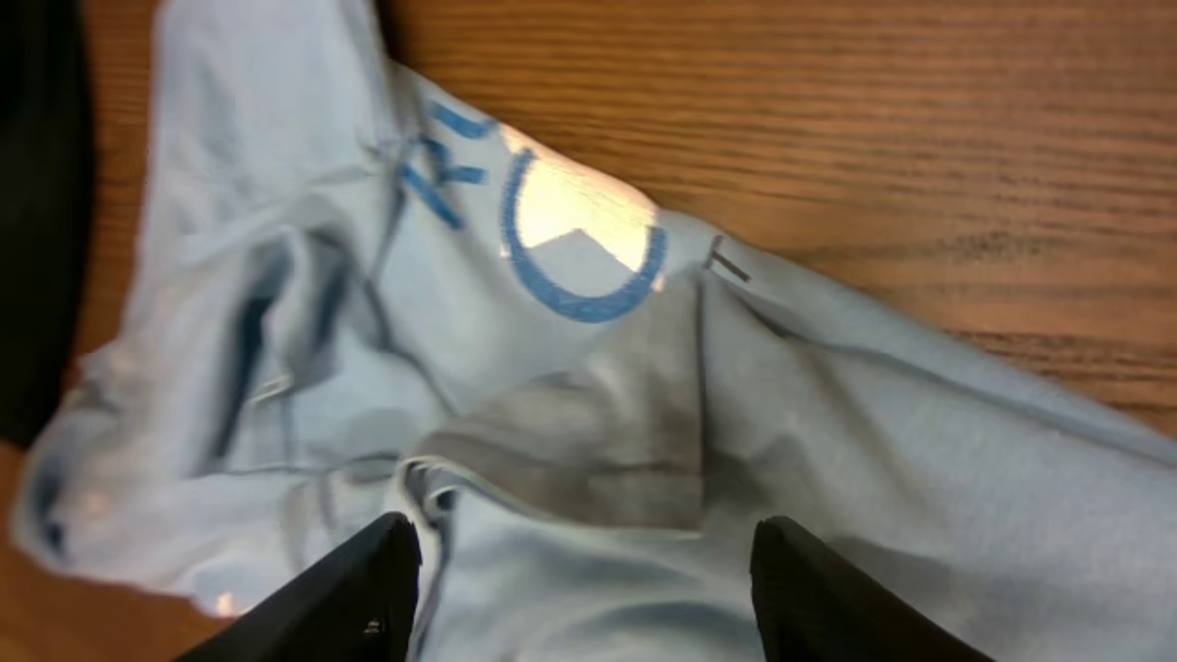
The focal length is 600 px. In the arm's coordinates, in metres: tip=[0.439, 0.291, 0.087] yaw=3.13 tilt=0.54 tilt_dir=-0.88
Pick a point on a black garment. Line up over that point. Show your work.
Black garment: pixel (46, 140)
Going straight down, the gripper lands at: (680, 449)
Gap right in the image ~ -0.318 m
Gap up in the image ~ 0.120 m
Image right, in the arm's axes = (cos(yaw), sin(yaw)) = (cos(3.13), sin(3.13)) = (-1.000, 0.012)
Image up, in the arm's axes = (-sin(yaw), cos(yaw)) = (-0.012, -1.000)
Move = gap right * image right + gap up * image up = -0.318 * (-1.000, 0.012) + 0.120 * (-0.012, -1.000) = (0.317, -0.124) m
Goal = tip + move = (0.439, 0.291) + (0.317, -0.124) = (0.756, 0.167) m
Length of the move = sqrt(0.317**2 + (-0.124)**2) = 0.340 m
Lined up to begin with (within 0.02 m)? 0.340 >= 0.02, so no
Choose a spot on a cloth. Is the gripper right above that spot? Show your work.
Cloth: pixel (464, 342)
Going straight down, the gripper lands at: (680, 449)
Gap right in the image ~ -0.076 m
Gap up in the image ~ 0.027 m
Image right, in the arm's axes = (cos(yaw), sin(yaw)) = (cos(3.13), sin(3.13)) = (-1.000, 0.012)
Image up, in the arm's axes = (-sin(yaw), cos(yaw)) = (-0.012, -1.000)
Move = gap right * image right + gap up * image up = -0.076 * (-1.000, 0.012) + 0.027 * (-0.012, -1.000) = (0.076, -0.028) m
Goal = tip + move = (0.439, 0.291) + (0.076, -0.028) = (0.515, 0.263) m
Length of the move = sqrt(0.076**2 + (-0.028)**2) = 0.081 m
Lined up (within 0.02 m)? 0.081 >= 0.02, so no
